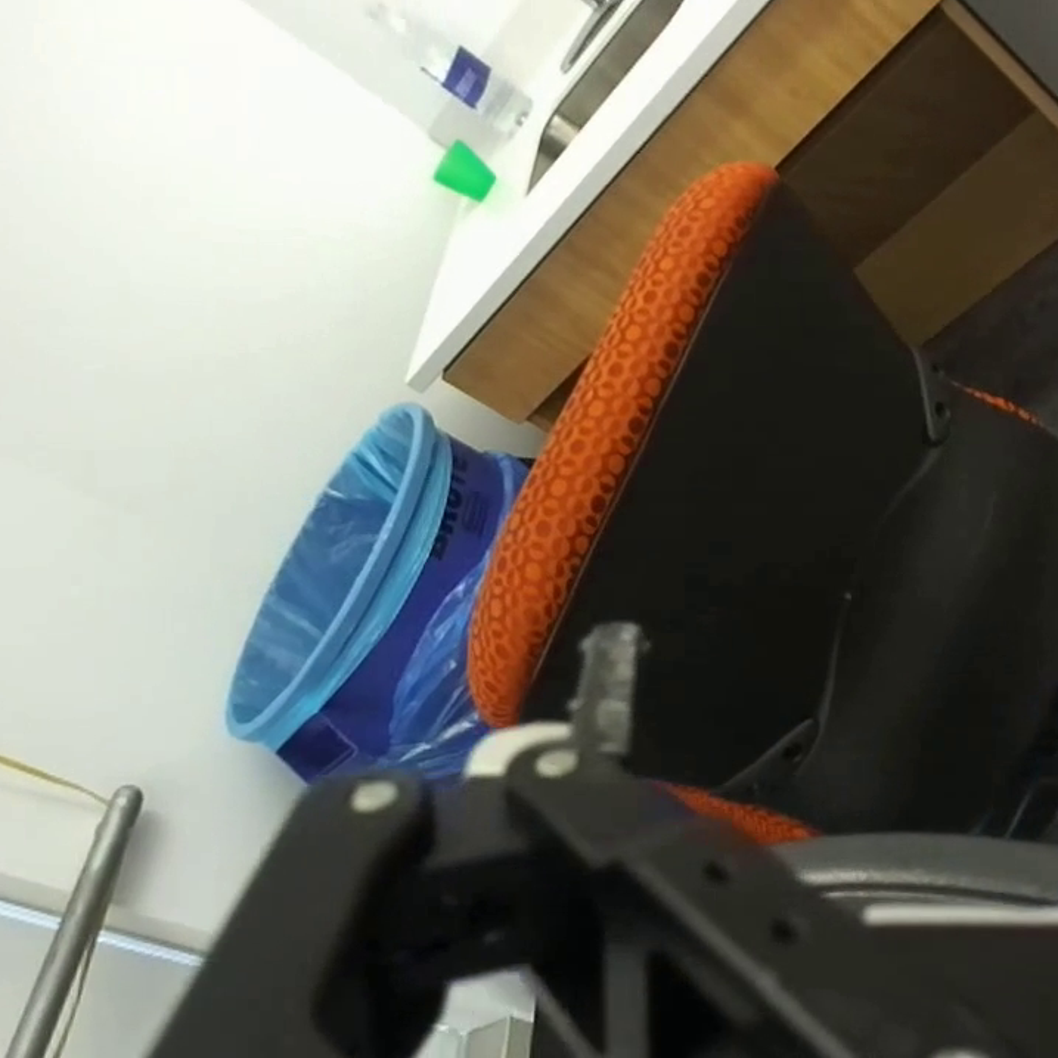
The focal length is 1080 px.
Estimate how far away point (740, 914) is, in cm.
8.7
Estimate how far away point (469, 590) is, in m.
1.390
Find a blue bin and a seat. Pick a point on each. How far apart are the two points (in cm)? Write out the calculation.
Blue bin: at (412, 506), depth ~ 138.0 cm
Seat: at (806, 506), depth ~ 81.1 cm
Gap in the image plane ~ 44.0 cm
Depth gap = 138.0 - 81.1 = 56.9 cm
Total distance = sqrt(gap in the image plane**2 + depth gap**2) = sqrt(44.0**2 + 56.9**2) = 71.9 cm
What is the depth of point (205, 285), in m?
1.595
